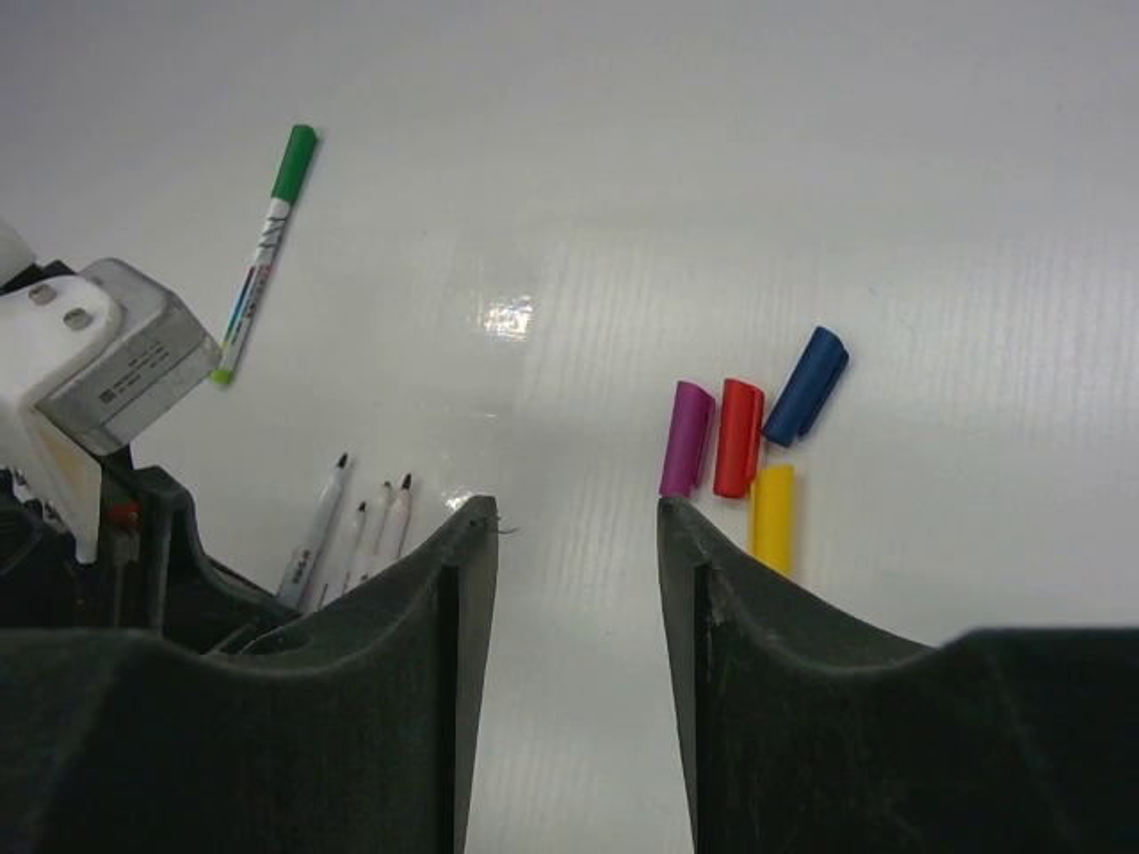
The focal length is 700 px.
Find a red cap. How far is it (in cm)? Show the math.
Position in the image: (741, 417)
Endpoints: (733, 497), (745, 382)
Size in pixels = sqrt((745 - 733)^2 + (497 - 382)^2) = 116 px
True size: about 4.0 cm
Depth = focal length * true size / size in pixels = 700 * 4.0 / 116 = 24.1 cm
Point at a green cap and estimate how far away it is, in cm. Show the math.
Position in the image: (303, 141)
Endpoints: (283, 199), (307, 126)
Size in pixels = sqrt((307 - 283)^2 + (199 - 126)^2) = 77 px
True size: about 4.1 cm
Depth = focal length * true size / size in pixels = 700 * 4.1 / 77 = 37.3 cm
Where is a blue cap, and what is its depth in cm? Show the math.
Position in the image: (824, 360)
Endpoints: (779, 443), (836, 336)
Size in pixels = sqrt((836 - 779)^2 + (443 - 336)^2) = 121 px
True size: about 4.0 cm
Depth = focal length * true size / size in pixels = 700 * 4.0 / 121 = 23.1 cm
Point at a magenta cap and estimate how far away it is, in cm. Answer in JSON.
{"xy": [694, 408], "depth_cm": 24.7}
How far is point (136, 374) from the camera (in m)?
0.18
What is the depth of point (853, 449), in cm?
23.1
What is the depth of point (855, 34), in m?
0.26
